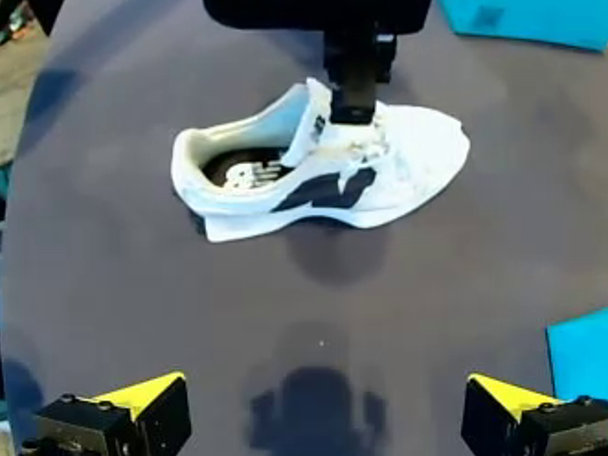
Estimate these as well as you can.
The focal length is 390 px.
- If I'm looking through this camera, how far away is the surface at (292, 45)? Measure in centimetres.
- About 46.6 centimetres from the camera.
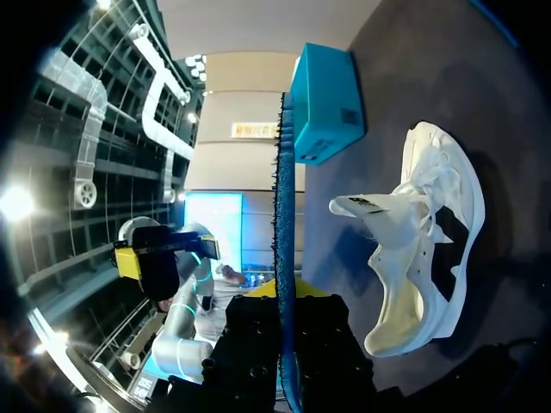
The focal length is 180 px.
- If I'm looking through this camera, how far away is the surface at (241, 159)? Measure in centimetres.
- About 204.4 centimetres from the camera.
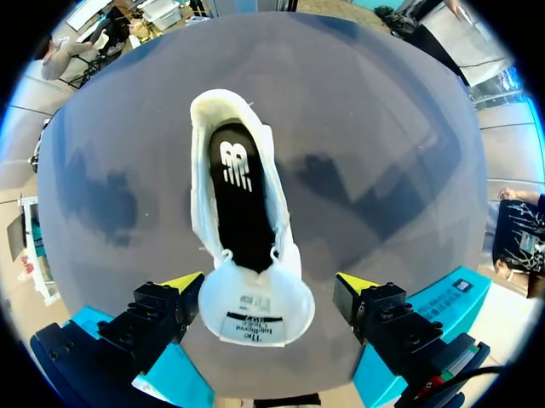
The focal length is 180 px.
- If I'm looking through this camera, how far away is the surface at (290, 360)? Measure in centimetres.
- About 27.6 centimetres from the camera.
